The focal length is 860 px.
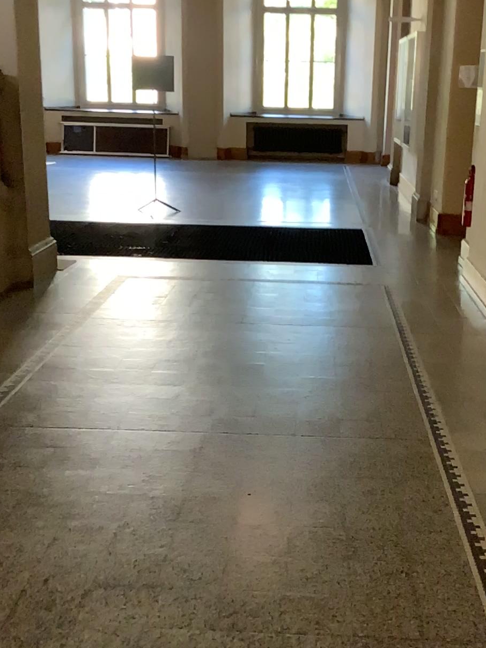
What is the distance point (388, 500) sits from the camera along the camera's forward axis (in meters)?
3.24

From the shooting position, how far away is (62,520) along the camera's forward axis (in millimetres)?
3068

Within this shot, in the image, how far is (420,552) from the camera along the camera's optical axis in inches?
113

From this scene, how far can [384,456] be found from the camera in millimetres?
3630

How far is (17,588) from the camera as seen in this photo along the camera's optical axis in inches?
105

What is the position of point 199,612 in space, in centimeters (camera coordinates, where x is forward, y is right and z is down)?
(256, -13, 85)

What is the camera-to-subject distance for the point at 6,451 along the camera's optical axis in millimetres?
3607

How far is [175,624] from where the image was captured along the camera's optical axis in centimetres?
250

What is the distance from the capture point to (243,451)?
3674 mm

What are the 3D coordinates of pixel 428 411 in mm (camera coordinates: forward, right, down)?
(4083, 893, 422)

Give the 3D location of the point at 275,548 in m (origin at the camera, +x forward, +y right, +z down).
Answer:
(2.90, 0.11, 0.76)

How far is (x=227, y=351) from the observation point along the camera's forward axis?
190 inches

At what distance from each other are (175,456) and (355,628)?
4.38 ft
